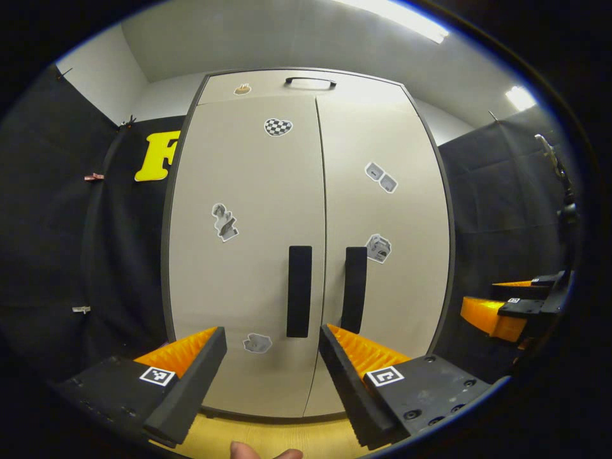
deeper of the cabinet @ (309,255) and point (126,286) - Point (126,286)
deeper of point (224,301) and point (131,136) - Point (131,136)
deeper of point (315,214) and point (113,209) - Point (113,209)
